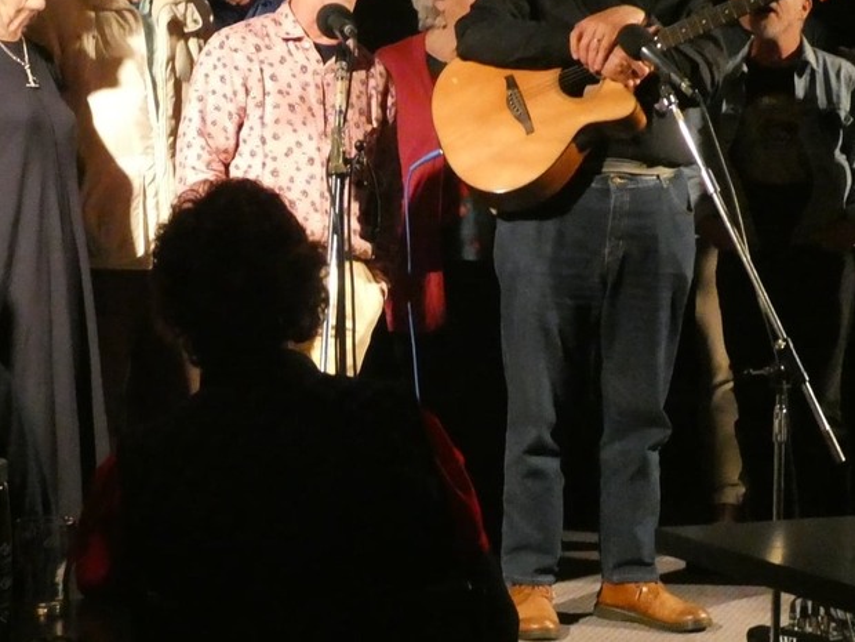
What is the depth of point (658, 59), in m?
3.383
